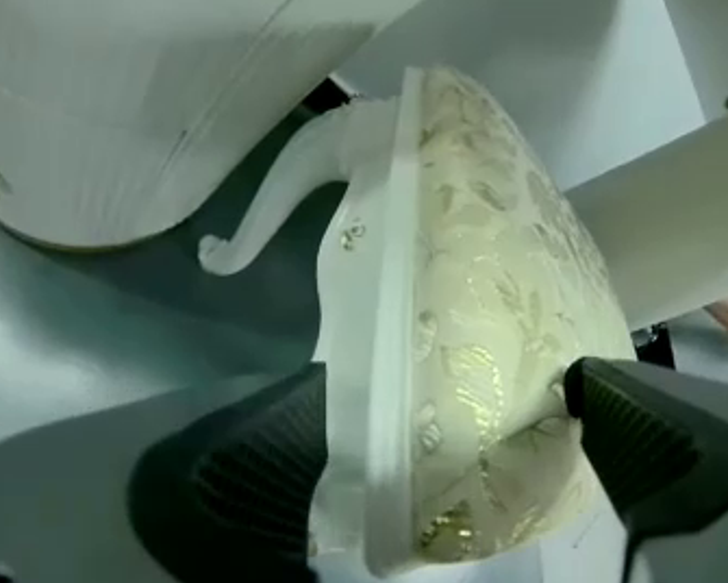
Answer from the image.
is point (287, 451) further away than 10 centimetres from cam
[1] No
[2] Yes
1
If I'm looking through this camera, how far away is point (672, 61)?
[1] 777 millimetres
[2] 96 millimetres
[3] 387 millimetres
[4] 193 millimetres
3
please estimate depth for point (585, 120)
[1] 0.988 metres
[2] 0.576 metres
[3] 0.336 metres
2
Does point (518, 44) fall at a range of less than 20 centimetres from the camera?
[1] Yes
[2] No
2
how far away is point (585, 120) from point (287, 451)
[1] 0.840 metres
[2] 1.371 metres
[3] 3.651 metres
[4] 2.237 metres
1
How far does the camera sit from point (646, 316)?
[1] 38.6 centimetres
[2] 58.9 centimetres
1
